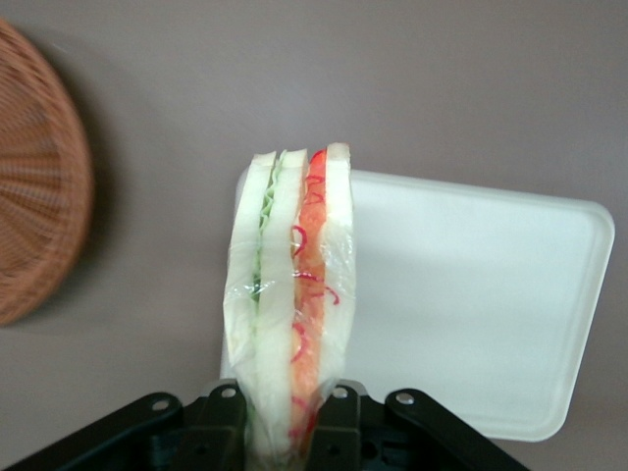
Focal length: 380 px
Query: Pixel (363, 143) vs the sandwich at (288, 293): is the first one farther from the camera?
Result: yes
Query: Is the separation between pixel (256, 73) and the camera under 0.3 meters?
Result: no
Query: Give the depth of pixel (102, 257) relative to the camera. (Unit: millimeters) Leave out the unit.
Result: 382
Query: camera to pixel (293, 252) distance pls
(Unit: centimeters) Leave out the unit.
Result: 14.0
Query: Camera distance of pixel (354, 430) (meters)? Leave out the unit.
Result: 0.094
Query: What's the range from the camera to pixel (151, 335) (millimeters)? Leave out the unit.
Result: 398
